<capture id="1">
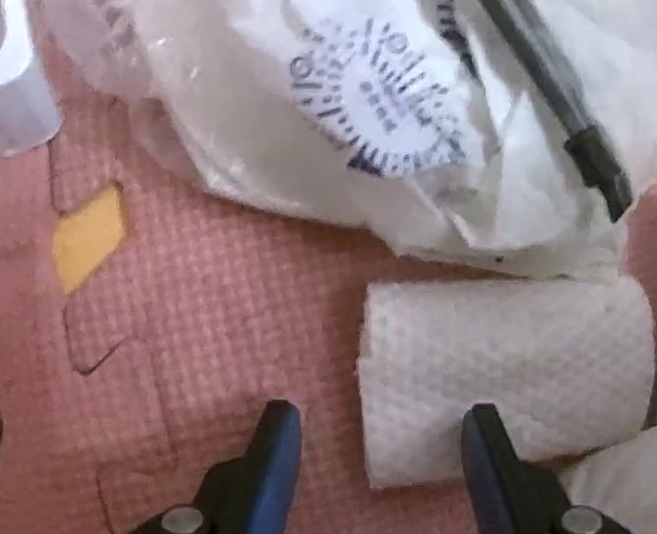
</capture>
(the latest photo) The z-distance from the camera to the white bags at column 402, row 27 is 9.9 centimetres.
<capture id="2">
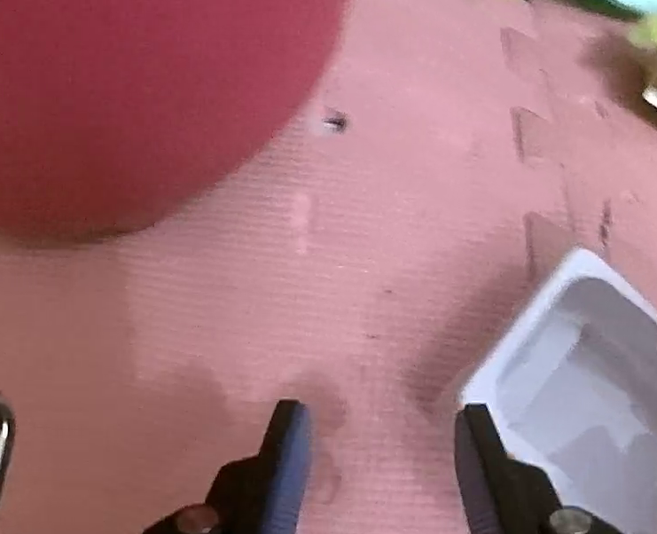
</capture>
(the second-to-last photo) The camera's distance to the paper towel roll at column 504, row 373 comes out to 12.0 centimetres.
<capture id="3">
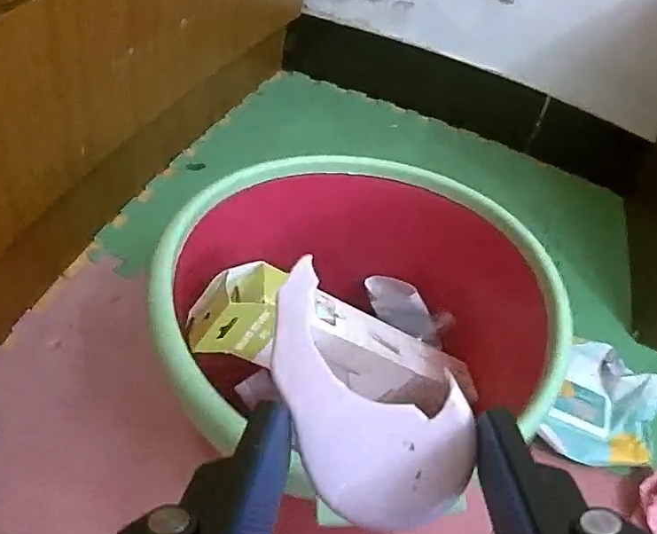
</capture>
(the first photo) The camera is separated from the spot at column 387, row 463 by 12.0 centimetres.
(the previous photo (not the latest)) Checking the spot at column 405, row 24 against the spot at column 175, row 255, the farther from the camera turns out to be the spot at column 405, row 24.
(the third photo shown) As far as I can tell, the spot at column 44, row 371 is 51.0 centimetres from the camera.
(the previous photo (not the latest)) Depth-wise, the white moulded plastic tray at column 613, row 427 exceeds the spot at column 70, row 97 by 6.3 centimetres.
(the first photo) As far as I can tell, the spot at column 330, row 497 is 12.6 centimetres from the camera.
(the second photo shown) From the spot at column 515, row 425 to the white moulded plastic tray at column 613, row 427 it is 4.1 centimetres.
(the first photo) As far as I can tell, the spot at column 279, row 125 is 10.8 centimetres from the camera.
